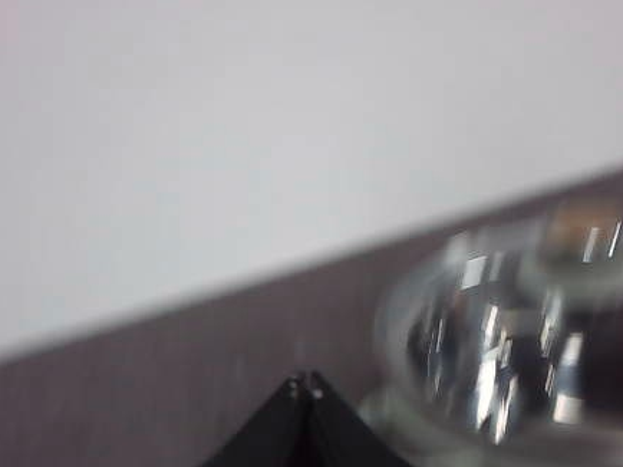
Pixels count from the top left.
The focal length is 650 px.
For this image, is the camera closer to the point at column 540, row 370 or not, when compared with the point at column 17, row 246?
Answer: Yes.
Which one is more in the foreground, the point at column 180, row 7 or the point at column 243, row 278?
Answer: Should be the point at column 180, row 7.
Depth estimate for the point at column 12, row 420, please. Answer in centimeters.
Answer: I'd estimate 63.7 cm.
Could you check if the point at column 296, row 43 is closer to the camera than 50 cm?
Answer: No.
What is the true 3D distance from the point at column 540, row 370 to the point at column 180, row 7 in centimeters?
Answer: My estimate is 52.0 cm.
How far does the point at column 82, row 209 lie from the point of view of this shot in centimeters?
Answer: Maybe 75.1 cm.
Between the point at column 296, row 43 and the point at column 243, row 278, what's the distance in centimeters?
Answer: approx 28.9 cm
